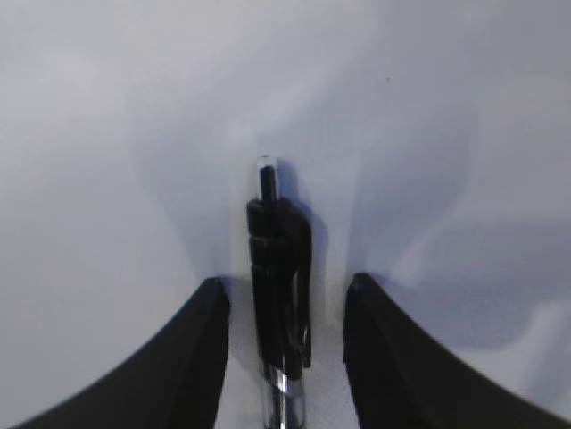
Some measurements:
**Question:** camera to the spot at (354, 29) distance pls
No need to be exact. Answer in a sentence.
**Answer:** Its depth is about 10 cm.

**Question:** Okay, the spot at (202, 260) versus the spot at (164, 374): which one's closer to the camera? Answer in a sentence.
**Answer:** The spot at (164, 374) is the nearer one.

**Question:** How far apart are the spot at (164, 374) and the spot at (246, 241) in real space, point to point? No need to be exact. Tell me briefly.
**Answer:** Roughly 5 cm.

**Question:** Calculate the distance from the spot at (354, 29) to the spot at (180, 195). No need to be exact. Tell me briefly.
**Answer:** Best guess: 6 cm.

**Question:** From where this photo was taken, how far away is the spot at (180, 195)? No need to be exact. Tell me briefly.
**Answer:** Around 12 cm.

